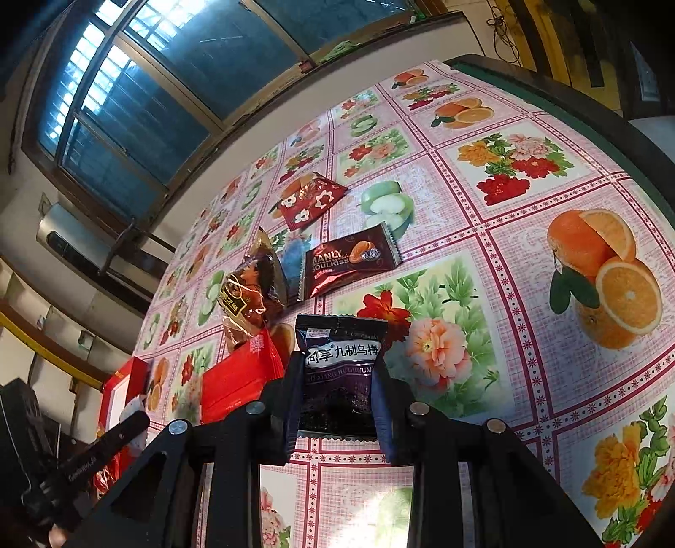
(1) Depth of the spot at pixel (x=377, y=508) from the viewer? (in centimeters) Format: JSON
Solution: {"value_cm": 9}
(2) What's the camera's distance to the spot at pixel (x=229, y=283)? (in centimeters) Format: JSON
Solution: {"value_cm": 20}
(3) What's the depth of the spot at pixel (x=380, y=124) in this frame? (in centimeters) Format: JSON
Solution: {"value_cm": 32}
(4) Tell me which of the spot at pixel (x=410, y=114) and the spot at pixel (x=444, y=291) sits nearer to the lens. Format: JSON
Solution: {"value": "spot at pixel (x=444, y=291)"}
